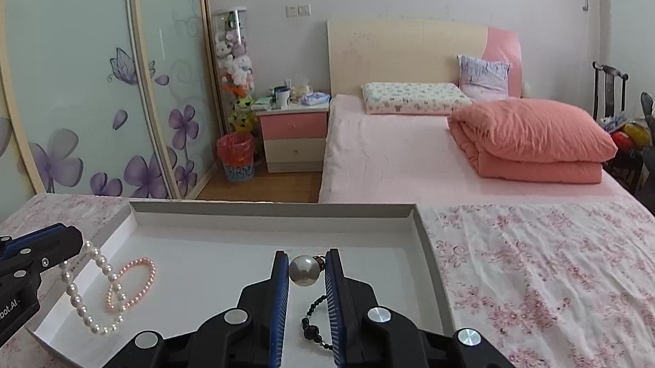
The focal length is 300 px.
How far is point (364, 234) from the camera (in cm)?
28.4
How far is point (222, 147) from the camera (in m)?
1.938
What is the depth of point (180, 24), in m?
1.590
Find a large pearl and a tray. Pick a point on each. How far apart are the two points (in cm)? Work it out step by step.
Large pearl: at (303, 268), depth ≈ 12.1 cm
Tray: at (208, 251), depth ≈ 28.3 cm
Difference in the image plane ≈ 10.4 cm
Depth difference = 28.3 - 12.1 = 16.2 cm
Total distance = √(difference in the image plane² + depth difference²) = √(10.4² + 16.2²) = 19.3 cm
